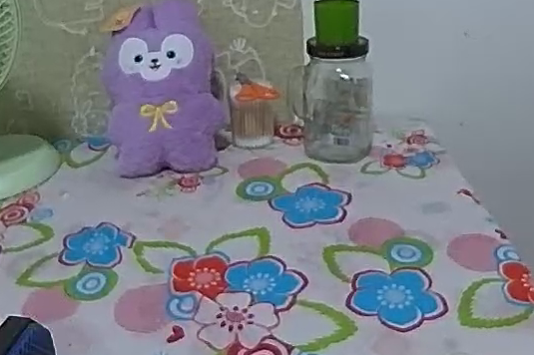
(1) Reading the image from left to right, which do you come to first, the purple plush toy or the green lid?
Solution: the purple plush toy
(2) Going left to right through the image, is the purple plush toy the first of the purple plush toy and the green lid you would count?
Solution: yes
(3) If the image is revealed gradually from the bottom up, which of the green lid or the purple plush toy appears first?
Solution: the purple plush toy
